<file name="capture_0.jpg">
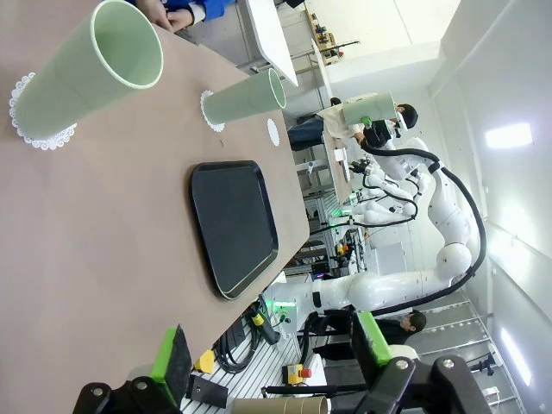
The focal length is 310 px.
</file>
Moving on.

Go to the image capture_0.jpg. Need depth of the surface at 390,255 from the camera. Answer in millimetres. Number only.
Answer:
2514
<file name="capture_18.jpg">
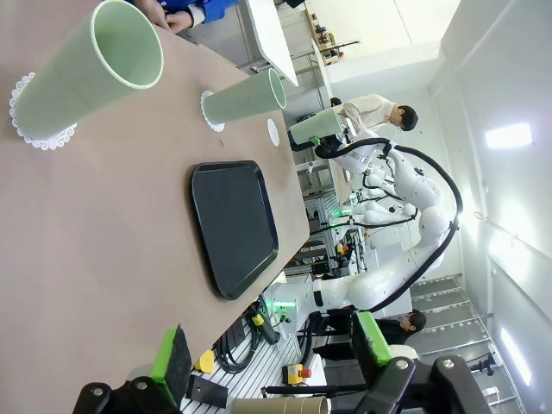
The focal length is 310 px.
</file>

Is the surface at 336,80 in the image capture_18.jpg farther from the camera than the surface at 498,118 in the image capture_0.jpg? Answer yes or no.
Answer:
yes
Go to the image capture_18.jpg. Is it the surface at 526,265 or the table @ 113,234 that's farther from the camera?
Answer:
surface at 526,265
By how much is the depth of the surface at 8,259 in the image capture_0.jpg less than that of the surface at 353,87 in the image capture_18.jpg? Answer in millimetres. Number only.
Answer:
3885
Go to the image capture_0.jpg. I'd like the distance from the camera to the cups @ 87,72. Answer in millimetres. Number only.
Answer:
183
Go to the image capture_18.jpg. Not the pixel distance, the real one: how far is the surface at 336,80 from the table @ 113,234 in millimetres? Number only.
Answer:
4214
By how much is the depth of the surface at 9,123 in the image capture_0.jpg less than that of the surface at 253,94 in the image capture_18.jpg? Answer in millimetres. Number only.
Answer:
349
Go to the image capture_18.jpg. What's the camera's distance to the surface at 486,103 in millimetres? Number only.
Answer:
2564
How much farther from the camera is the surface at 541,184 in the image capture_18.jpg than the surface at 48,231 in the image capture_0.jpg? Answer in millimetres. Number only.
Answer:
1575
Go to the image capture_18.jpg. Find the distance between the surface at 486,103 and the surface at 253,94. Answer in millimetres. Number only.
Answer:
3155
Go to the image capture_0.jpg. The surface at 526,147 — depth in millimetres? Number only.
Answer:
1987
